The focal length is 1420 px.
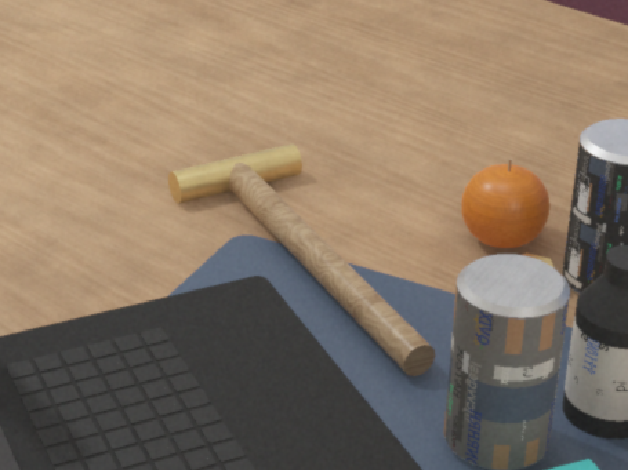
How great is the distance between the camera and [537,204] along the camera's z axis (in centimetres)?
107.6

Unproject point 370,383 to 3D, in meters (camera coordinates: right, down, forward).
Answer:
(0.038, 0.100, 0.955)

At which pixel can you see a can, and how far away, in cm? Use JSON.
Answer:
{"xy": [505, 361], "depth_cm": 83.4}

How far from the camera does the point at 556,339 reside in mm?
839

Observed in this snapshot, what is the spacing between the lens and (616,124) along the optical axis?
1.021 m

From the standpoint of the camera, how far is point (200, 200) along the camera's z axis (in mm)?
1162

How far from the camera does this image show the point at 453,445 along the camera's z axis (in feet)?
2.914

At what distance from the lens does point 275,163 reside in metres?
1.175

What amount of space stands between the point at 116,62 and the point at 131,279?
0.394 meters

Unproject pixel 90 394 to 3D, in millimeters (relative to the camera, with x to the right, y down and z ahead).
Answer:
(-145, 104, 916)

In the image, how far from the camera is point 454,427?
0.881m

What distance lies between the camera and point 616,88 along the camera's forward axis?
1.358 meters
